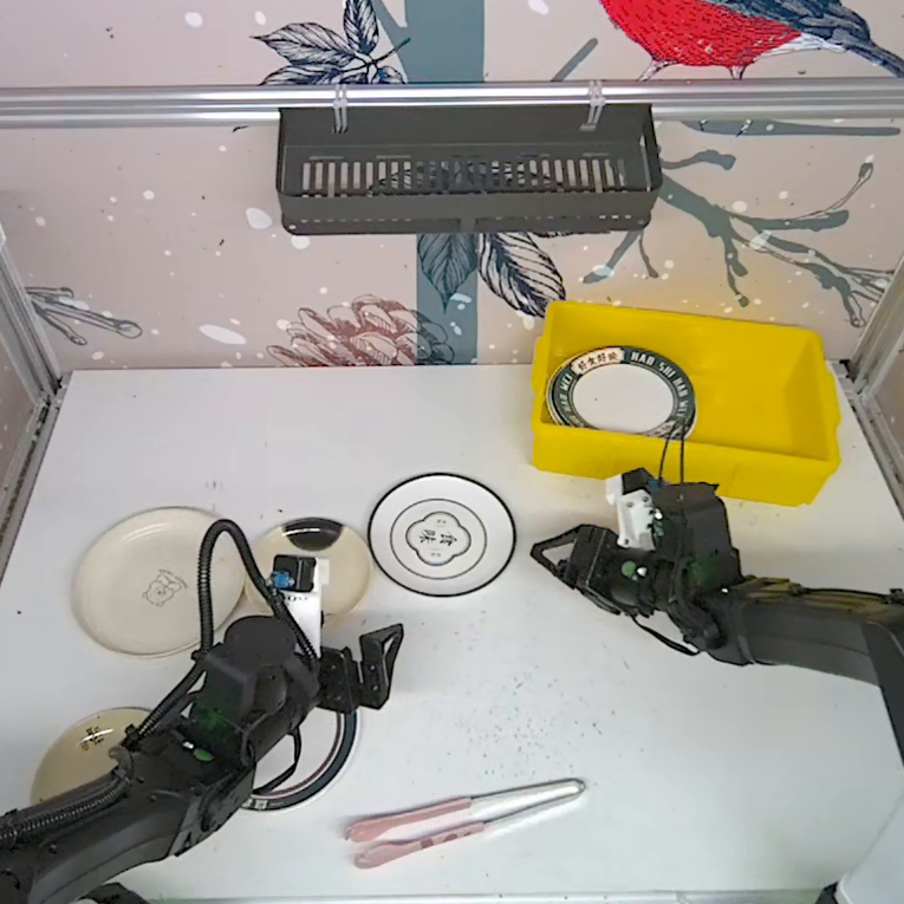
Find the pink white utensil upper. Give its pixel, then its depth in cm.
(361, 826), 81.9 cm
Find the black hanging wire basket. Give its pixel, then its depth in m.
(459, 177), 1.085 m
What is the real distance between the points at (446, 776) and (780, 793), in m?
0.334
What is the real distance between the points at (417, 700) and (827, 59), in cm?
84.1
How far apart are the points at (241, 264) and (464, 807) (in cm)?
71.4
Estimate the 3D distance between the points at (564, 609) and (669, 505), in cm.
26.6
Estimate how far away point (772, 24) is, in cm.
93.1
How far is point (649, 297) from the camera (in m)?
1.211
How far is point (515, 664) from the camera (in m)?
0.955
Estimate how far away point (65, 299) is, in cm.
120.0
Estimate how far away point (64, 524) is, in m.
1.074
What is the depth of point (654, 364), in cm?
119.3
